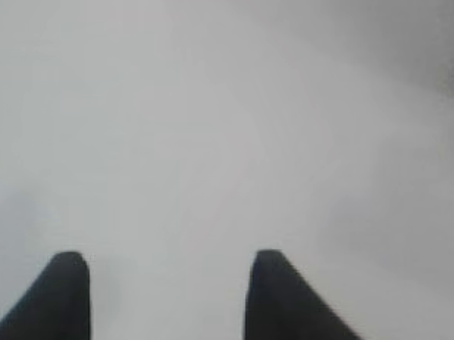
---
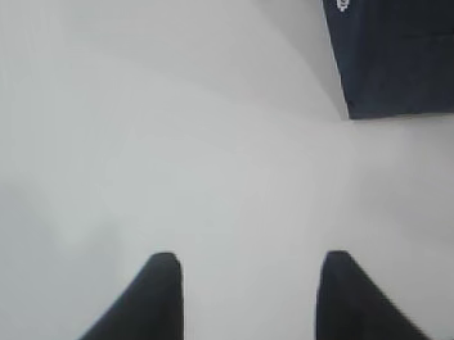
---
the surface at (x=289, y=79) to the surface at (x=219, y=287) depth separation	8.2 centimetres.
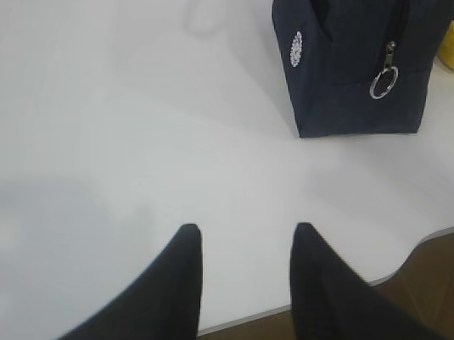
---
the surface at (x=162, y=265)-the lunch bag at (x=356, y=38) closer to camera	The surface at (x=162, y=265).
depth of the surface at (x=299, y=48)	38.9 centimetres.
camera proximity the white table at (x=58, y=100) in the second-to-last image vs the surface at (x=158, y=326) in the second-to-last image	The surface at (x=158, y=326) in the second-to-last image.
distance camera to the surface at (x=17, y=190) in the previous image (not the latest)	41.0 centimetres.
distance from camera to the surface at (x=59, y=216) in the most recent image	38.9 centimetres.
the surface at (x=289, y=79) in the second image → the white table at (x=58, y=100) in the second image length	16.5 centimetres.
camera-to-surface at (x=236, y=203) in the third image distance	38.6 centimetres.
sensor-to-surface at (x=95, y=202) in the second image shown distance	40.1 centimetres.
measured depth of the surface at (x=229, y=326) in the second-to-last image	35.3 centimetres.
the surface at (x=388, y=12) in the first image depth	50.2 centimetres.
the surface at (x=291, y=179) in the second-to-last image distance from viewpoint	40.1 centimetres.
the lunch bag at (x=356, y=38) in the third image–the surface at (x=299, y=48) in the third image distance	8.5 centimetres.
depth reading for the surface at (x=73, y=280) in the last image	35.6 centimetres.
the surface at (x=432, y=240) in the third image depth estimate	39.6 centimetres.
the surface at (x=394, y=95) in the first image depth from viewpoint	46.5 centimetres.
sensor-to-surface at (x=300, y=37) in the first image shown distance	48.7 centimetres.
